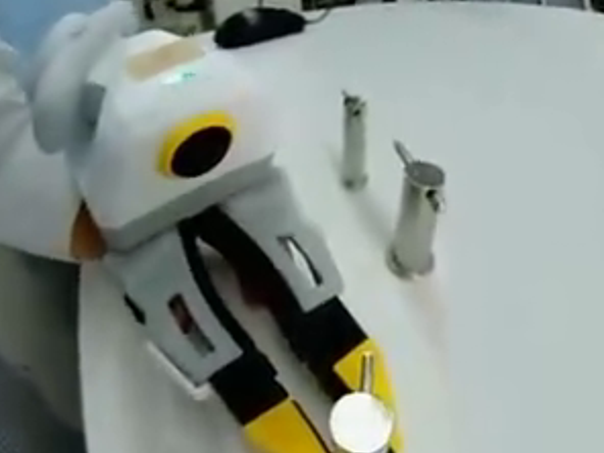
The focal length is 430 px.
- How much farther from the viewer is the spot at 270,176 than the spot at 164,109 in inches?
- 2.5 inches.
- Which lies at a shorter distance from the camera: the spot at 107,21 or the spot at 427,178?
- The spot at 107,21.
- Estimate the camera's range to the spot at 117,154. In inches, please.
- 4.7 inches.
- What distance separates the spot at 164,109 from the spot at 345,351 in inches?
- 4.3 inches.
